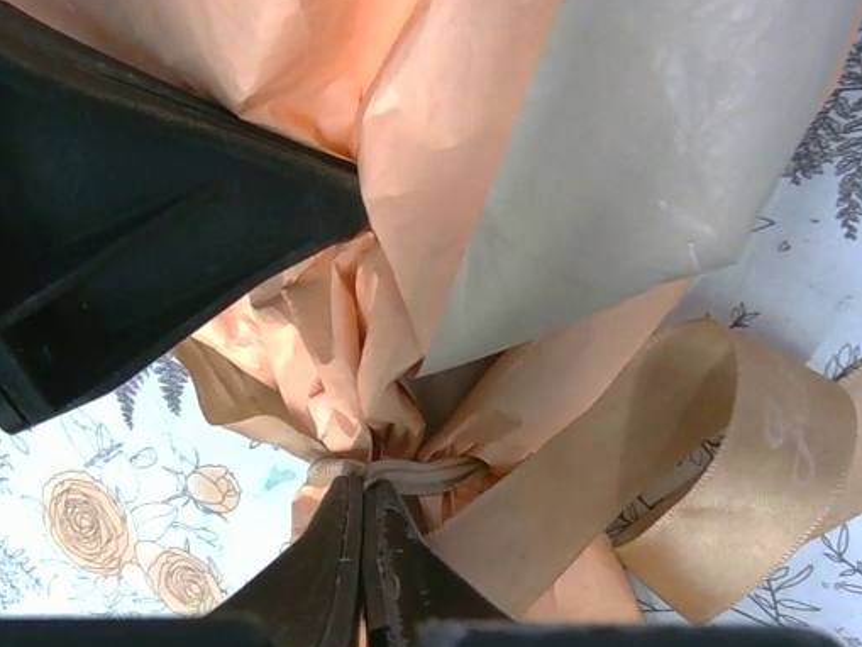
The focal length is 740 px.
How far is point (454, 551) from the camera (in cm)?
14.9
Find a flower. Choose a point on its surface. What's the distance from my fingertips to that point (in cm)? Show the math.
Where the fingertips would meet: at (365, 495), depth ≈ 14.9 cm
Flower: at (90, 530), depth ≈ 24.7 cm
Ahead = object depth - fingertip depth = 24.7 - 14.9 = 9.8 cm
Right of the fingertips ≈ -9.4 cm
Down from the fingertips ≈ 2.4 cm
Total distance = sqrt(ahead^2 + right^2 + down^2) = sqrt(9.8^2 + (-9.4)^2 + 2.4^2) = 13.8 cm
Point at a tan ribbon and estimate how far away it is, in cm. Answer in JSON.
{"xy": [834, 442], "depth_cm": 14.1}
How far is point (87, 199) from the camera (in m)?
0.126
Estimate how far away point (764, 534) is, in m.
0.143
